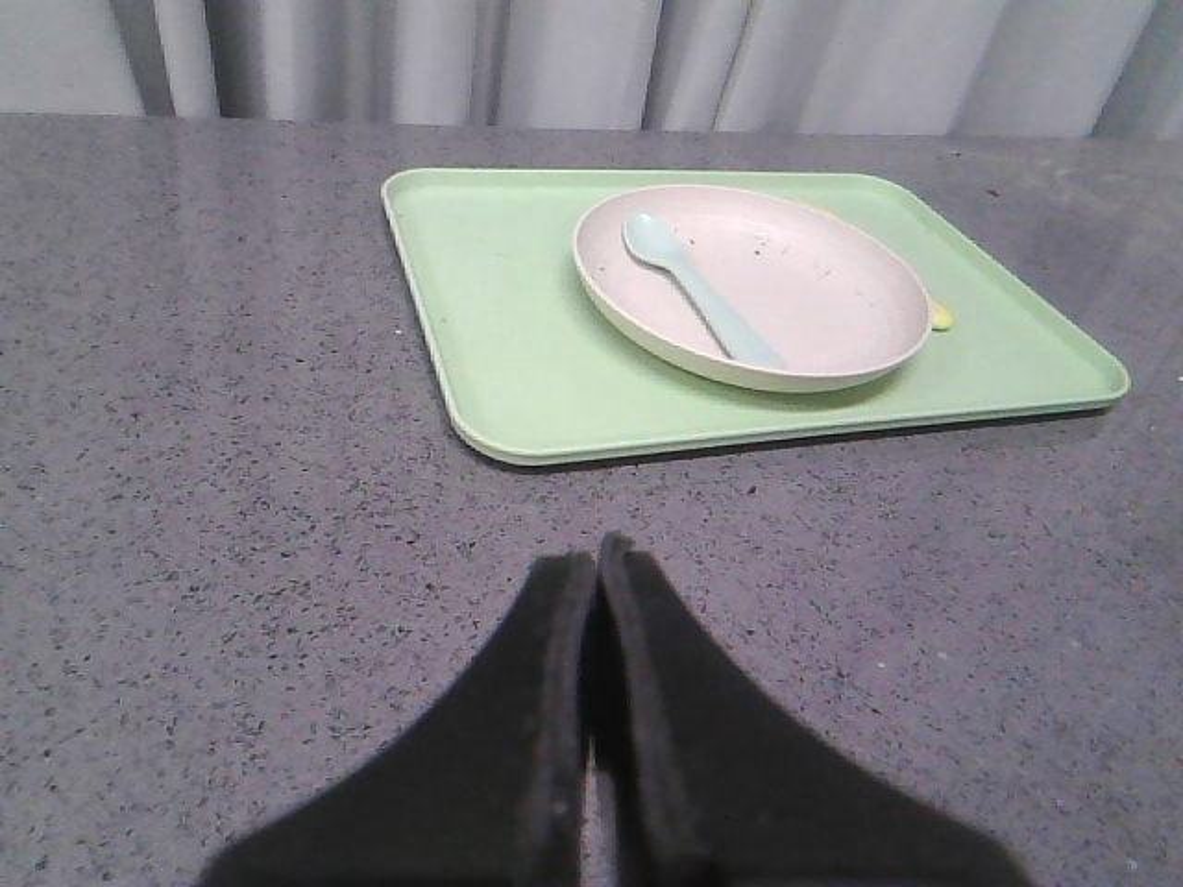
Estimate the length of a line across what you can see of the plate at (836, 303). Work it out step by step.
Real span ≈ 19.1 cm
Edges: (574, 248), (929, 332)
Span in pixels = √((929 - 574)² + (332 - 248)²) = 365 px
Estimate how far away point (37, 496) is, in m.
0.334
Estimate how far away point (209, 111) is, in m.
0.611
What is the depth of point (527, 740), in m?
0.074
